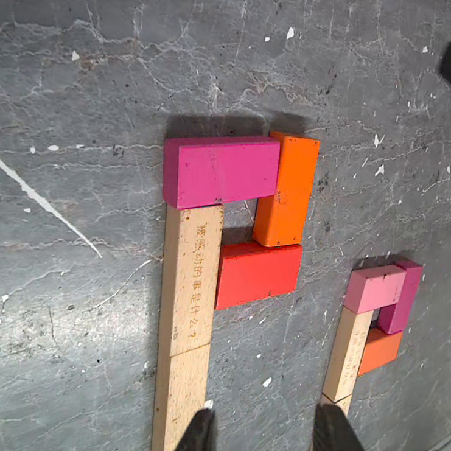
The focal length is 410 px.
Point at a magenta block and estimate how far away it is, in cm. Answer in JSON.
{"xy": [221, 170], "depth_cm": 19.7}
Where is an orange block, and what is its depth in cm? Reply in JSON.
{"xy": [285, 192], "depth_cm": 23.0}
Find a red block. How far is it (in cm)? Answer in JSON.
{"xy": [258, 274], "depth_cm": 23.3}
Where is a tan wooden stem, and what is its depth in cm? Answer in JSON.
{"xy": [188, 298], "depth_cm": 20.6}
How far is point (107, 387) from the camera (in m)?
0.207
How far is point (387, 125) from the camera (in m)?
0.300
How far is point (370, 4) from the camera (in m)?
0.253
